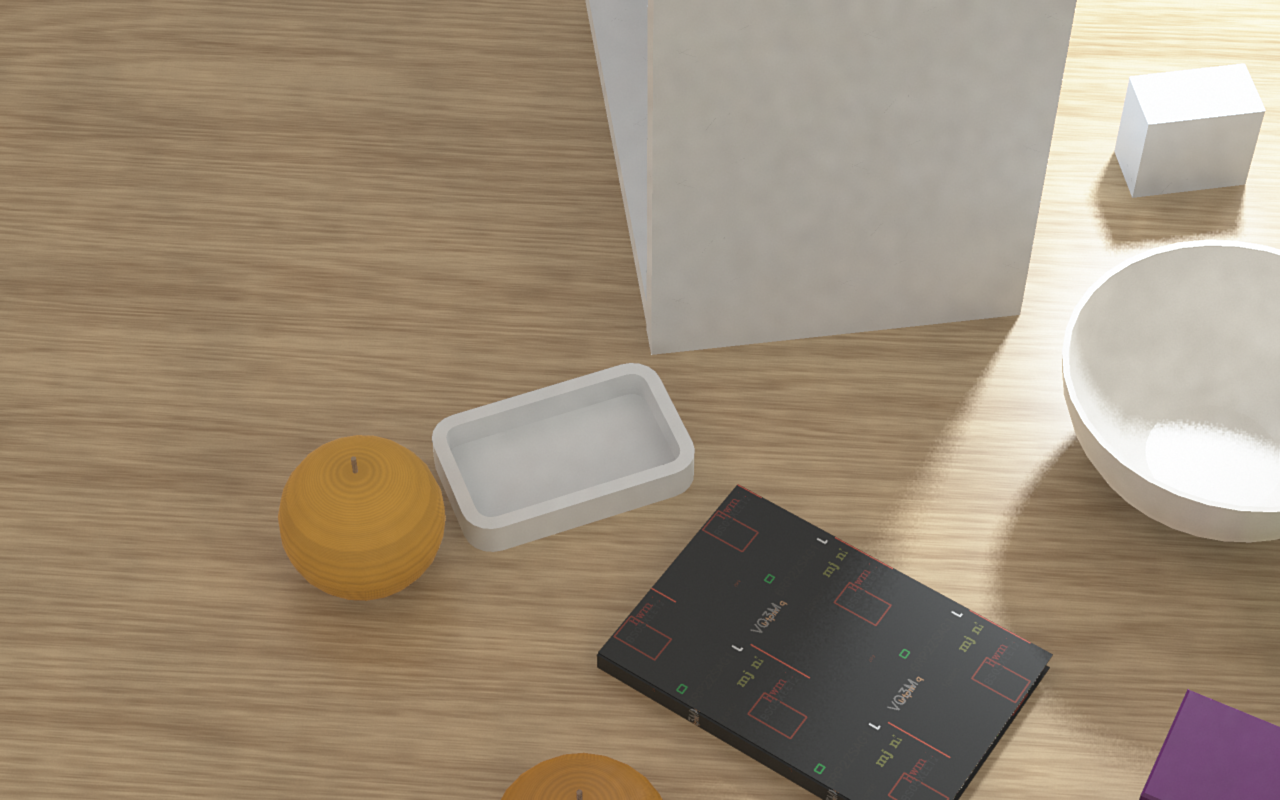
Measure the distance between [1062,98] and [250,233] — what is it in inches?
18.65

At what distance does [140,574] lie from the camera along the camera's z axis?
1.256 metres

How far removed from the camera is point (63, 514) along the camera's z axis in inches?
50.35

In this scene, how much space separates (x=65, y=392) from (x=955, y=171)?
1.568 ft

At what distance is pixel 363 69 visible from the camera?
4.862 feet

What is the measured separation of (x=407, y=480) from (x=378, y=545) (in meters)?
0.035

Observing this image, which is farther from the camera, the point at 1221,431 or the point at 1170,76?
the point at 1170,76

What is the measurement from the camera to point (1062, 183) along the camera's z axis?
1.424 meters

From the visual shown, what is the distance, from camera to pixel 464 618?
48.79 inches

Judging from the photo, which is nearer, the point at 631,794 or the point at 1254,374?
the point at 631,794

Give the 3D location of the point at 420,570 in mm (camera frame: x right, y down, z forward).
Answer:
(-106, 82, 1220)

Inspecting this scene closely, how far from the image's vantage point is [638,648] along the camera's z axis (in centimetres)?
121.4

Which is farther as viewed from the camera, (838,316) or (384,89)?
(384,89)

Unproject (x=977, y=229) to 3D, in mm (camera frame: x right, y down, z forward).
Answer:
(174, -88, 1304)

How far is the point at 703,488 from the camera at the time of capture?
1289mm

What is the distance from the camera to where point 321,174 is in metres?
1.429

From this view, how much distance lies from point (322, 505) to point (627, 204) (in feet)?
0.950
